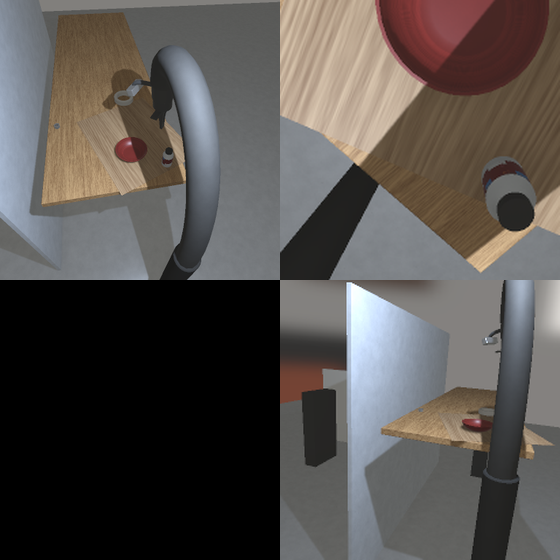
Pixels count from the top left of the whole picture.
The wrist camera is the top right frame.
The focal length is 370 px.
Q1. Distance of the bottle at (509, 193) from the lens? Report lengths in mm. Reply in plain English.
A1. The bottle at (509, 193) sits 293 mm from the camera.

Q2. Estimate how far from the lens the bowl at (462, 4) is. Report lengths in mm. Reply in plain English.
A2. Looking through the camera, the bowl at (462, 4) is about 332 mm away.

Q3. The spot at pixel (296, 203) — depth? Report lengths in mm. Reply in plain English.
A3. In camera coordinates, the spot at pixel (296, 203) has a depth of 1433 mm.

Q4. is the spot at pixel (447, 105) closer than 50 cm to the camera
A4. Yes

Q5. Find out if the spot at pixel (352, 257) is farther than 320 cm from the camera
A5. No

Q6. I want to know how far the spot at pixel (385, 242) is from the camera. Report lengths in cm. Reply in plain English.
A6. The camera is separated from the spot at pixel (385, 242) by 144.7 cm.

